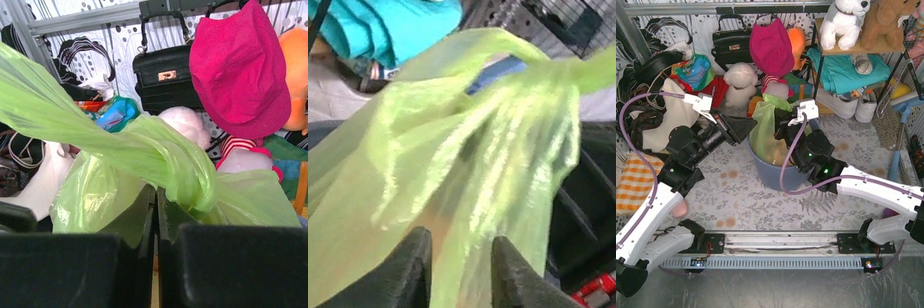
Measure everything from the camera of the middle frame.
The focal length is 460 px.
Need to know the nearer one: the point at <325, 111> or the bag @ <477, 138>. bag @ <477, 138>
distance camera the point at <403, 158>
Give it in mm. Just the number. 164
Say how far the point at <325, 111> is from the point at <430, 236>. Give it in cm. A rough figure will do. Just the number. 54
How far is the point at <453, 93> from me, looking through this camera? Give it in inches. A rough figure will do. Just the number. 6
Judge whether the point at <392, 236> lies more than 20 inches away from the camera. no
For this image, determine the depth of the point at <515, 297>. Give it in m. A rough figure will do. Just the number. 0.09
